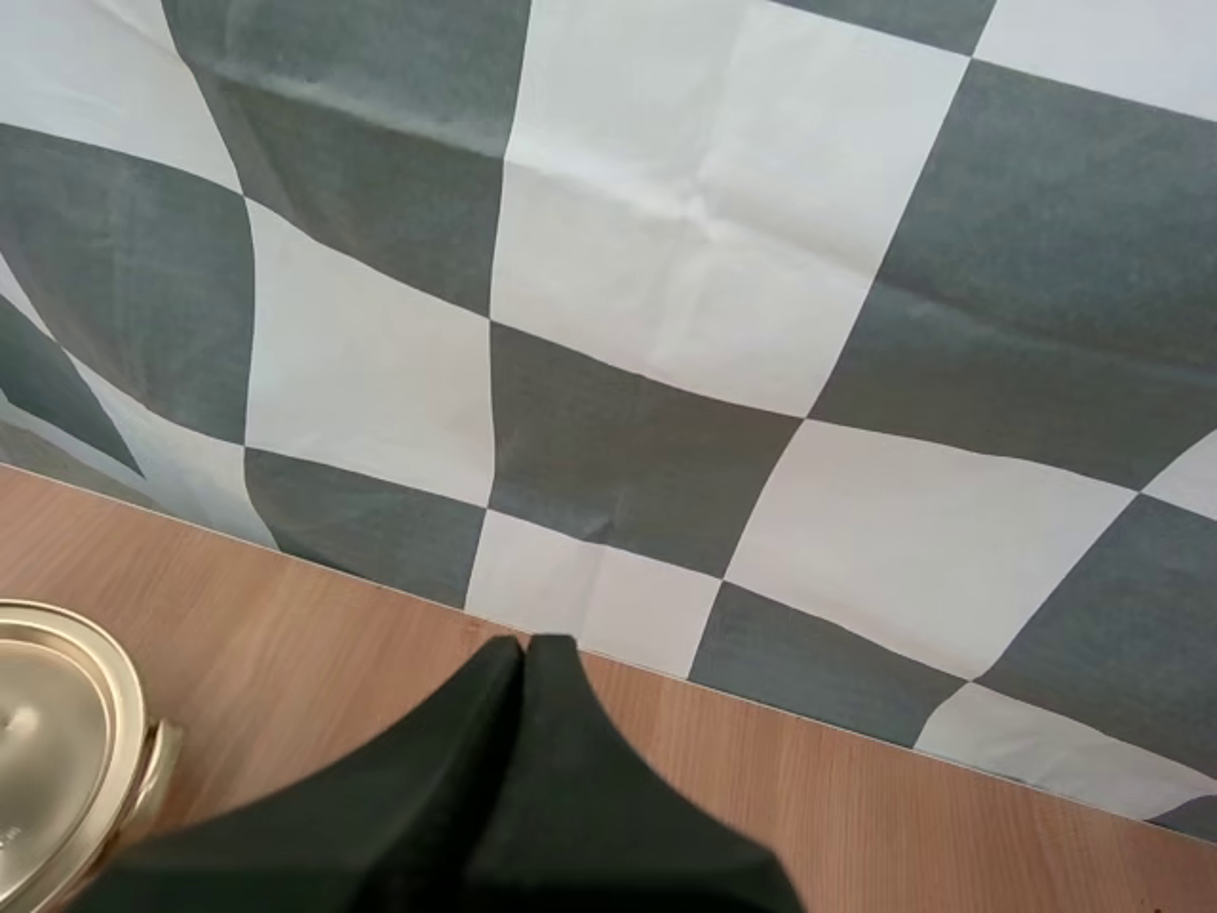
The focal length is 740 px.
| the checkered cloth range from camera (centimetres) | 31.1 |
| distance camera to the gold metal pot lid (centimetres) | 35.2 |
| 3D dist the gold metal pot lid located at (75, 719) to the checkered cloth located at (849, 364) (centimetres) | 39.8 |
